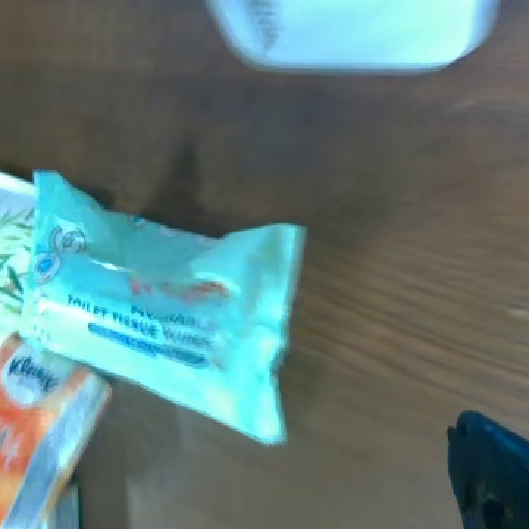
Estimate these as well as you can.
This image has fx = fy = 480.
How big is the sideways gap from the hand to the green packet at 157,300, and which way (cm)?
Left by 2.2 cm
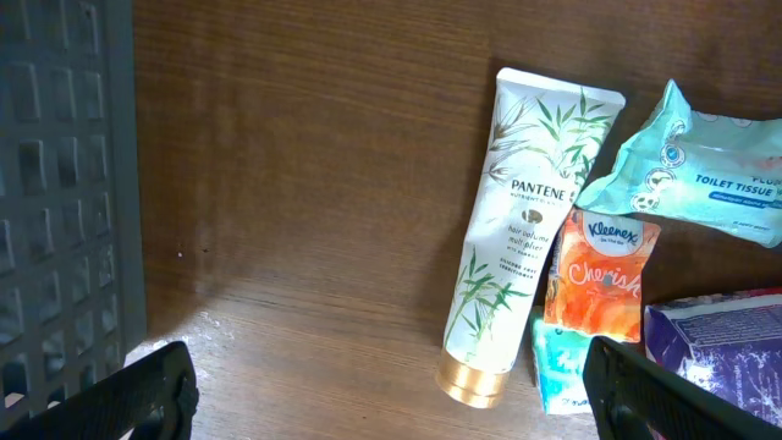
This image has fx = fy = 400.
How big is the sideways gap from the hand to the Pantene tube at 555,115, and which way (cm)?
Right by 9.7 cm
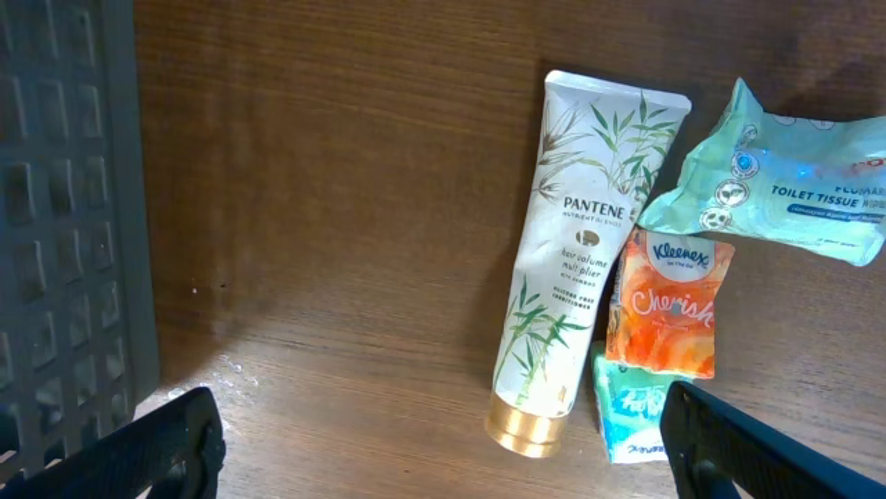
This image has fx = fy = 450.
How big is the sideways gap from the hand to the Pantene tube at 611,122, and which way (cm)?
Right by 8.8 cm
